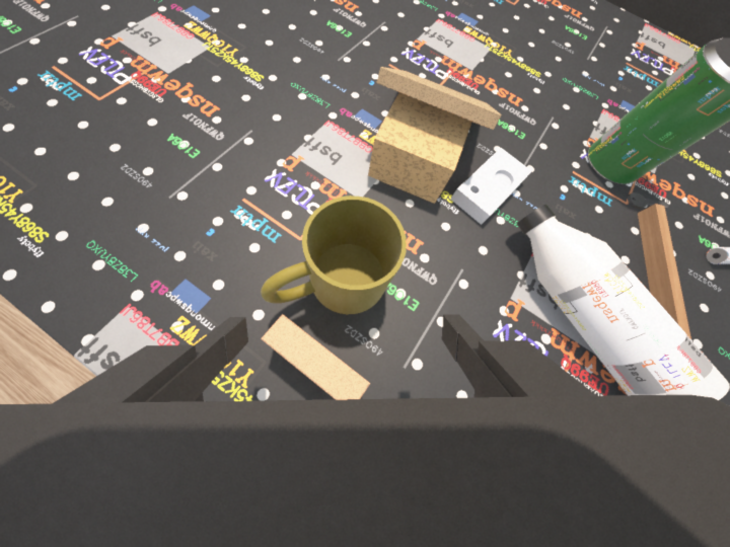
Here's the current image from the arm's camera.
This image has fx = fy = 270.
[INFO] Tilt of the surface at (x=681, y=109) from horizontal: 90 degrees
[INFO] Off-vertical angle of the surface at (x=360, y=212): 0 degrees
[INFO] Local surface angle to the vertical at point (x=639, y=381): 11 degrees
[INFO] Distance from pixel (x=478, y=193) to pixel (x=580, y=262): 0.110 metres
